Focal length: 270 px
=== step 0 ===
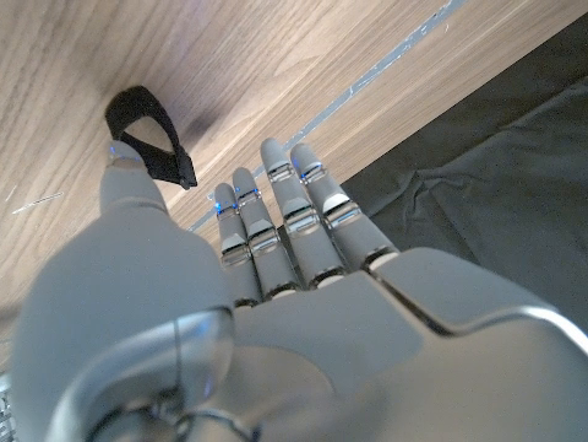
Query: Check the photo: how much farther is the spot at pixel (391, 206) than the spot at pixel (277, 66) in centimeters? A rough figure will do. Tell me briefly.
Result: Around 32 centimetres, I think.
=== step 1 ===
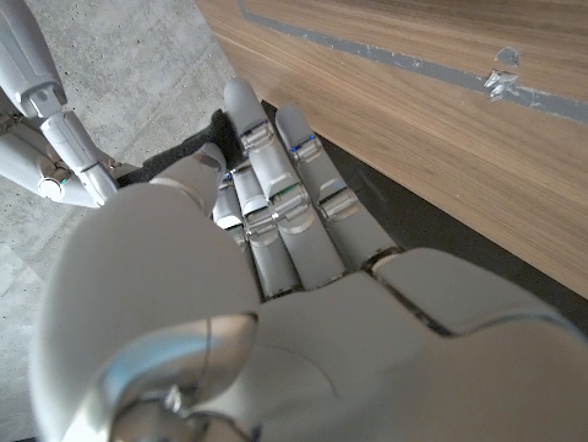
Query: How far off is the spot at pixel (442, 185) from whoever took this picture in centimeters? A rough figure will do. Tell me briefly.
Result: 45 centimetres.
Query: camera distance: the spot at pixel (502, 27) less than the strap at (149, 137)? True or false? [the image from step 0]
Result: False.
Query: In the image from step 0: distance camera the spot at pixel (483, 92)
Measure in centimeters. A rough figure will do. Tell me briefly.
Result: Somewhere near 49 centimetres.
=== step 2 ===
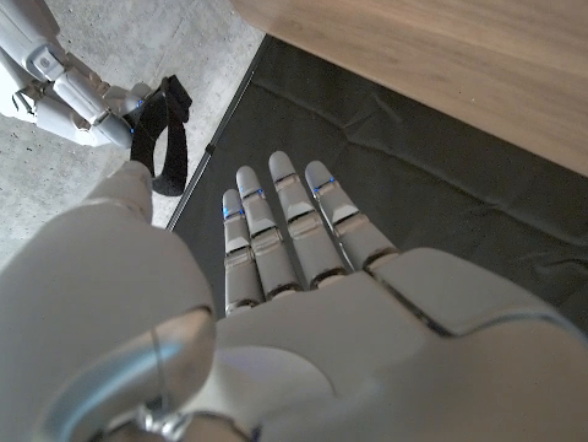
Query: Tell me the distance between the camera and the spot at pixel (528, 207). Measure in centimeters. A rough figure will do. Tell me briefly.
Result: The spot at pixel (528, 207) sits about 43 centimetres away.
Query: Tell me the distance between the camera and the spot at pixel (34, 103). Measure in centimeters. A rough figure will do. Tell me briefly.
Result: The camera is 18 centimetres from the spot at pixel (34, 103).
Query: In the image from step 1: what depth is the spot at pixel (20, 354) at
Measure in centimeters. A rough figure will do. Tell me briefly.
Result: The spot at pixel (20, 354) sits about 76 centimetres away.
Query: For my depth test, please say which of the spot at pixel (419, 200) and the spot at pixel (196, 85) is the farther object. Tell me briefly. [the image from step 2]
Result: Probably the spot at pixel (196, 85).
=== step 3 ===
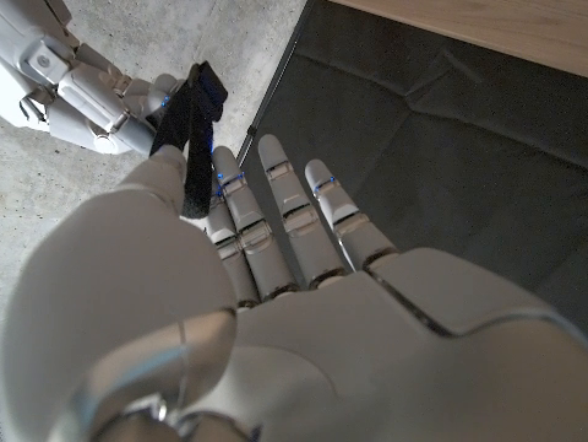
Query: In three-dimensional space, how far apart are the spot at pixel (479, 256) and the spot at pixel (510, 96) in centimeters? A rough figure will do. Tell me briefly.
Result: Best guess: 22 centimetres.
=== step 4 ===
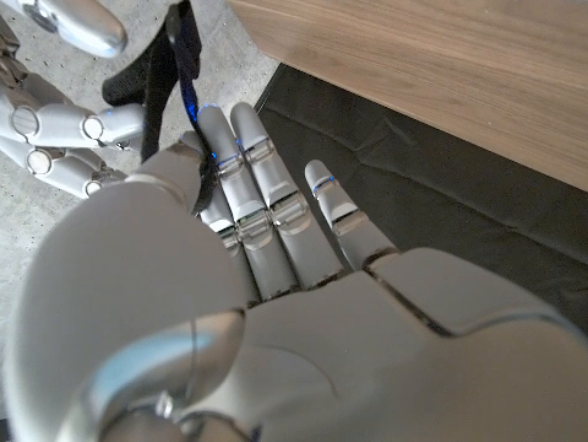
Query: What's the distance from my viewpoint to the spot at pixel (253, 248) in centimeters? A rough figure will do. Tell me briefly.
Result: It's 12 centimetres away.
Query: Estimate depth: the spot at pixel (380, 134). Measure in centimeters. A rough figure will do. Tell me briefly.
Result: Maybe 60 centimetres.
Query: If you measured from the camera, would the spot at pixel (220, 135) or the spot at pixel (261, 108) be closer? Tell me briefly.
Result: The nearer one is the spot at pixel (220, 135).
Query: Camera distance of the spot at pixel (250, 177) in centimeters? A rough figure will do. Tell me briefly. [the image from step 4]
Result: Maybe 13 centimetres.
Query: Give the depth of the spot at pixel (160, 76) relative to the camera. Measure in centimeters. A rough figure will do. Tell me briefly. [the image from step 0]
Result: It's roughly 16 centimetres from the lens.
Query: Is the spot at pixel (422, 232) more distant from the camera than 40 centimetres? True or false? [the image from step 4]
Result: True.
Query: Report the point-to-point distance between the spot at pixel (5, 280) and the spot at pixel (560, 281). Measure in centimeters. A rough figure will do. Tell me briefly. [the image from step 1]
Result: Roughly 115 centimetres.
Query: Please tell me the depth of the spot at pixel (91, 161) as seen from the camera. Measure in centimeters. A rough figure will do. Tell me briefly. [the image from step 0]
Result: Estimated at 18 centimetres.
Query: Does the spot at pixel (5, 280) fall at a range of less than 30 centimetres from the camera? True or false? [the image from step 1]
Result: False.
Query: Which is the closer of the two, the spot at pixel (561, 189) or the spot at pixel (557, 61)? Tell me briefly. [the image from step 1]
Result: The spot at pixel (557, 61) is closest.
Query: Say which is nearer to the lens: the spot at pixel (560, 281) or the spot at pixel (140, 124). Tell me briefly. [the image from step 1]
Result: the spot at pixel (560, 281)
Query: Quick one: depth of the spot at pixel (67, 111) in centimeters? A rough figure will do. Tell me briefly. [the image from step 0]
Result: The spot at pixel (67, 111) sits about 14 centimetres away.
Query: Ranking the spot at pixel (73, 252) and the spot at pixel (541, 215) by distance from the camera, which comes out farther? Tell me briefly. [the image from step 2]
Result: The spot at pixel (541, 215) is more distant.
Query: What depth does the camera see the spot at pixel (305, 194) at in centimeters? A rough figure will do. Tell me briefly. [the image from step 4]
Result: Close to 65 centimetres.
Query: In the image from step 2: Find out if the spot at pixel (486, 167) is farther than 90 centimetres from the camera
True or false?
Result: False.
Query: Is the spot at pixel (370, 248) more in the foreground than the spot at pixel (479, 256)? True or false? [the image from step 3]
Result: True.
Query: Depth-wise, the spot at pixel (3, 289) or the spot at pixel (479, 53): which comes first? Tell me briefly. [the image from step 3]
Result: the spot at pixel (479, 53)
